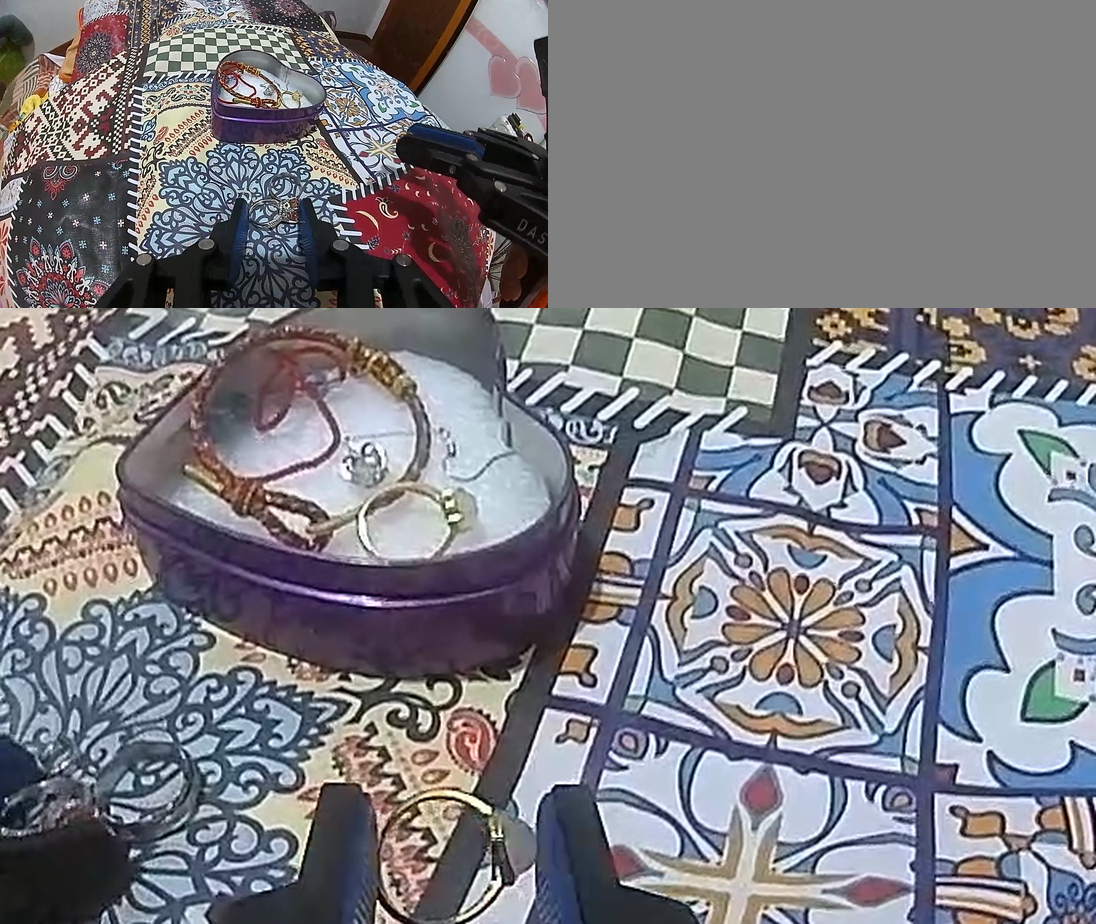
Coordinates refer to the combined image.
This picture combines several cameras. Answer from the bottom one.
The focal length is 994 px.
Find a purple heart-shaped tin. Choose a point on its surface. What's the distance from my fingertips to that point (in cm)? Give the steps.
Where the fingertips would meet: at (446, 849), depth ≈ 12.9 cm
Purple heart-shaped tin: at (353, 598), depth ≈ 19.7 cm
Forward = object depth - fingertip depth = 19.7 - 12.9 = 6.8 cm
Right of the fingertips ≈ -1.8 cm
Down from the fingertips ≈ -3.2 cm
Total distance = √(forward² + right² + down²) = √(6.8² + (-1.8)² + (-3.2)²) = 7.7 cm
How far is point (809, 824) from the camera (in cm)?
17.8
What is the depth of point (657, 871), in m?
0.174
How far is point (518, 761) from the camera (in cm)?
19.5
